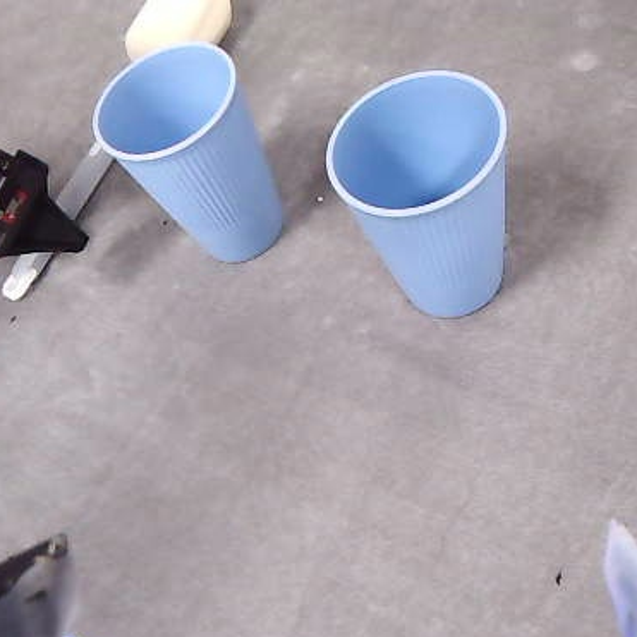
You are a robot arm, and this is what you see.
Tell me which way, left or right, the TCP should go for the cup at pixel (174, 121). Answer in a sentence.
Relative to the end effector, the cup at pixel (174, 121) falls on the left.
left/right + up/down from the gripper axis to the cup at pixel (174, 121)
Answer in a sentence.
It's 10.1 centimeters left and 6.6 centimeters up in the gripper's frame.
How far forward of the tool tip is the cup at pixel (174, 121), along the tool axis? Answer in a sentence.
The gripper's remaining advance to be level with the cup at pixel (174, 121) is 36.4 centimeters.
